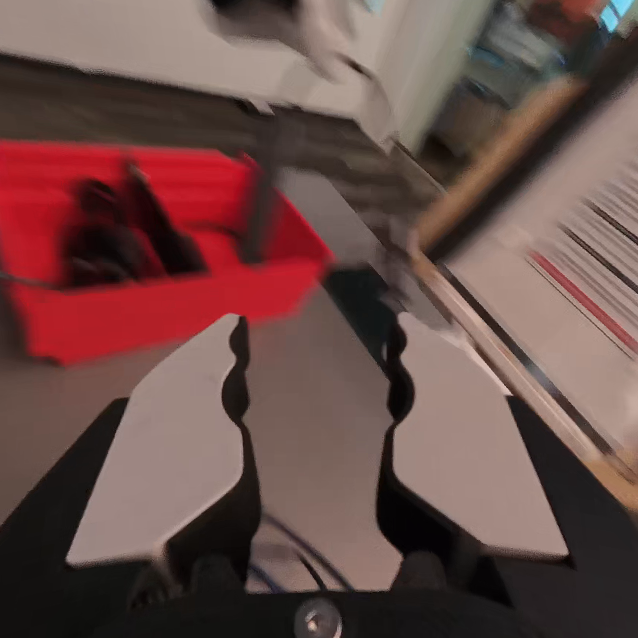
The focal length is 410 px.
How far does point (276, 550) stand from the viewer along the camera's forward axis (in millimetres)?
325

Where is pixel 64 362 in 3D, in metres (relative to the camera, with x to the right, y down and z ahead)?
(-0.226, 0.040, 0.364)

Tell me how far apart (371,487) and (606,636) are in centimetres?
36.7

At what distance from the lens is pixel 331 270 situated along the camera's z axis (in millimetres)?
628

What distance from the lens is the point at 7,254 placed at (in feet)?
1.247

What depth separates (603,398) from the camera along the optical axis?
33.3 centimetres

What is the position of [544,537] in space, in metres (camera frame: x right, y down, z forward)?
(0.035, 0.034, 0.061)

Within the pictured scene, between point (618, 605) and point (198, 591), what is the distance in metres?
0.057

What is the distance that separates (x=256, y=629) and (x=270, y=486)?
1.100ft

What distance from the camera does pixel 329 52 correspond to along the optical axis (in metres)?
0.212

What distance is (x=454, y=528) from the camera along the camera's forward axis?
0.206 feet

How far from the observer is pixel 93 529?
64 mm

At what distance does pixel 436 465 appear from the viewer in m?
0.074

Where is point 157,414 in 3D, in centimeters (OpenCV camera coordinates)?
(-3.4, 2.1, 8.7)

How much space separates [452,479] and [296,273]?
1.238 ft

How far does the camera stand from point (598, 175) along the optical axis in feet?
1.179
